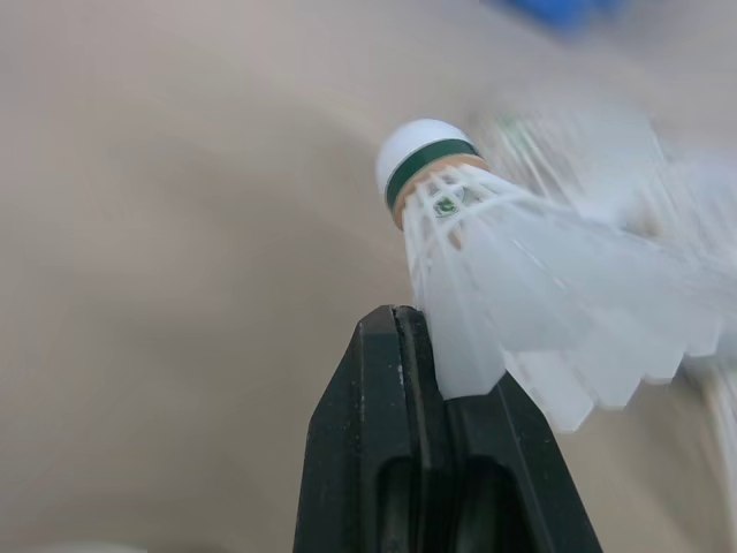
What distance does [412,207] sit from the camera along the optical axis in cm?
9.5

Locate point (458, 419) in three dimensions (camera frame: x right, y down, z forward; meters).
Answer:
(0.012, 0.019, 0.061)

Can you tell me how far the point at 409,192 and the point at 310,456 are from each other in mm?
59

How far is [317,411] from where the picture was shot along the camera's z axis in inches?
2.48

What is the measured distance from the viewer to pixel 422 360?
0.068 metres

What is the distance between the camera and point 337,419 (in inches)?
2.42

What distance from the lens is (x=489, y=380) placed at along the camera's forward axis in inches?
2.55

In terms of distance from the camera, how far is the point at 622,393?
10.0cm

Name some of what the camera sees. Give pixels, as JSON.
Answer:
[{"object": "white shuttlecock", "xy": [507, 278]}]

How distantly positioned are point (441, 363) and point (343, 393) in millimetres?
15

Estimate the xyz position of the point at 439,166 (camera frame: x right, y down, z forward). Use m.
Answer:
(0.015, -0.024, 0.097)

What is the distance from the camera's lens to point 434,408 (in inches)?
2.46

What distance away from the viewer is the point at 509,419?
61mm

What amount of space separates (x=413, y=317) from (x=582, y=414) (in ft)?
0.175
